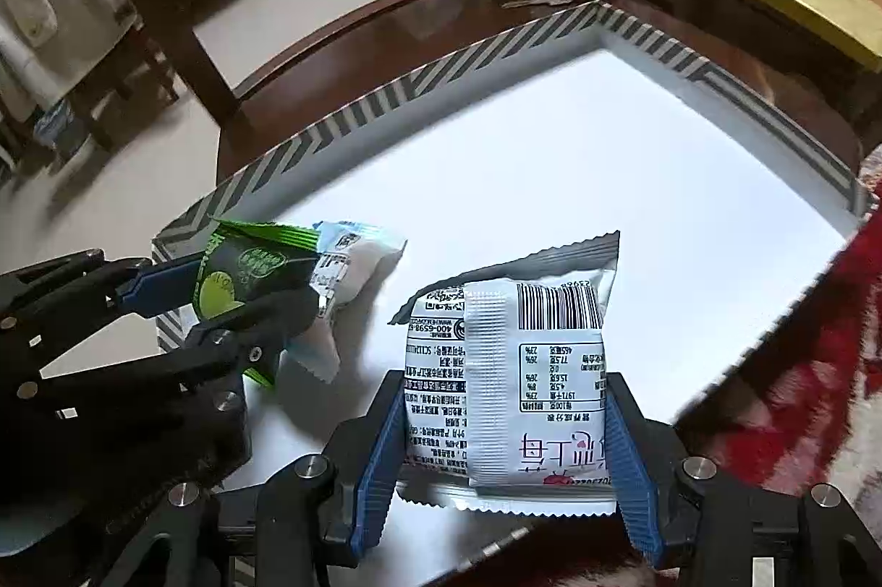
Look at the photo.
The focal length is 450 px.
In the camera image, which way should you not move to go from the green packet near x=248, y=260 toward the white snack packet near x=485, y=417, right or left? left
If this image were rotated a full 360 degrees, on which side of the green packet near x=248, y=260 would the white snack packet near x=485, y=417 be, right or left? right
